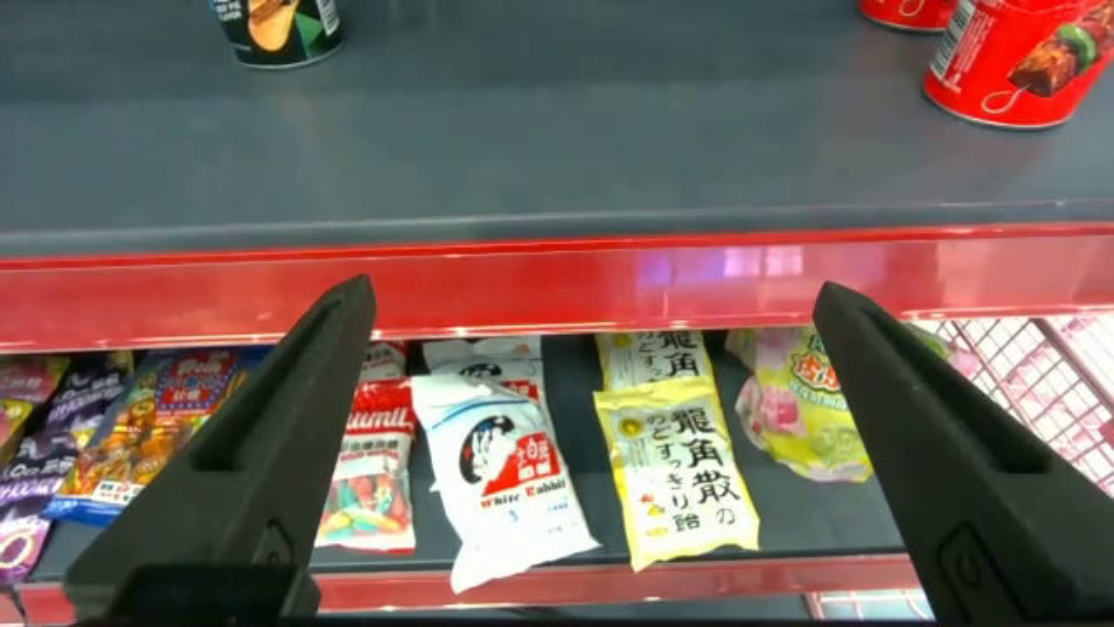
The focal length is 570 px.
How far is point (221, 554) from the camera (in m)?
0.07
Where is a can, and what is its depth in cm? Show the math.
Pixel: (281, 32)
Edges: (227, 34), (342, 34)
Span in pixels = 342 - 227 = 115 px
Physical span: about 6.1 cm
Distance = focal length * physical span / span in pixels = 570 * 6.1 / 115 = 30.2 cm
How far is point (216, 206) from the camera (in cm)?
23.2
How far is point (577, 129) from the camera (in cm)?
26.1
